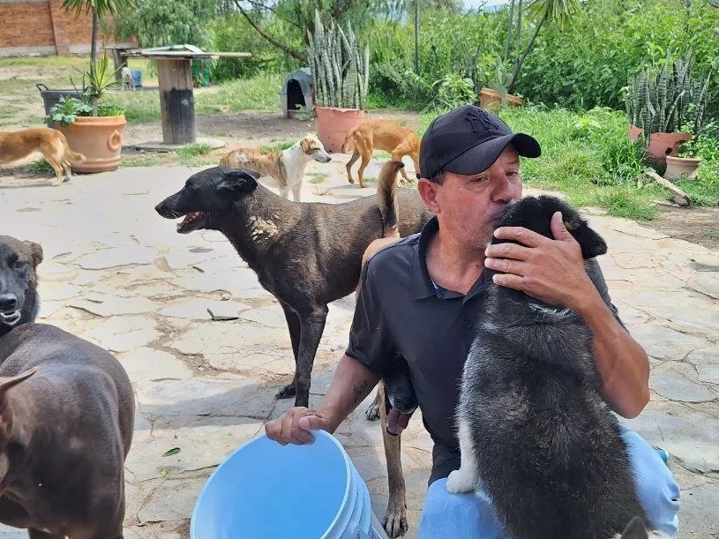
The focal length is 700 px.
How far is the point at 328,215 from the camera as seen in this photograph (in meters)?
4.20

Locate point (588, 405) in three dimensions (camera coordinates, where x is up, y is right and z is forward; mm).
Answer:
(-361, 612, 1874)

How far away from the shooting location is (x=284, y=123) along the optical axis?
15.7 meters

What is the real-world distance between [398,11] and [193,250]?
13.5m

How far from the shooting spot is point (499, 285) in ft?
6.34

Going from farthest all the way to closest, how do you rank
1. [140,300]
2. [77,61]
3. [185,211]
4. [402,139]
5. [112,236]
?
[77,61], [402,139], [112,236], [140,300], [185,211]

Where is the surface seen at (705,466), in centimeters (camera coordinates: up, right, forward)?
(-95, 167, 339)

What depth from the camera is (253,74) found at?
80.1ft

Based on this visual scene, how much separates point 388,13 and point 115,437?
1763 centimetres

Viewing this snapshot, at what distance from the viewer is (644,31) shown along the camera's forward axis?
43.5 ft

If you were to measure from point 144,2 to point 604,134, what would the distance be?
17101 millimetres

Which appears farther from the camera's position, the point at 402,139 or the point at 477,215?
the point at 402,139

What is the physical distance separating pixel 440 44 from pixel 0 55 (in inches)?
1019

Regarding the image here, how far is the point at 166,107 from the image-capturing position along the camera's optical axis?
12484 millimetres

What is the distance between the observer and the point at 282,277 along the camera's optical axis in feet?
13.1

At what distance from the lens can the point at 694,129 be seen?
10793mm

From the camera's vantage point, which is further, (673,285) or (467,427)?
(673,285)

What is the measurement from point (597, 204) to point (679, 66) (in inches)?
160

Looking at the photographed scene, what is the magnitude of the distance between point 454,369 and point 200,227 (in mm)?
2427

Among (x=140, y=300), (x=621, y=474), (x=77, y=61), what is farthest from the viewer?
(x=77, y=61)

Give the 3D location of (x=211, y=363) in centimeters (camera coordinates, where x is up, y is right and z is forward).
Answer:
(-61, -96, 464)

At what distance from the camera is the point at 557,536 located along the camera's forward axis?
177 cm

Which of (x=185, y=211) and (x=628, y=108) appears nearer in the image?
(x=185, y=211)
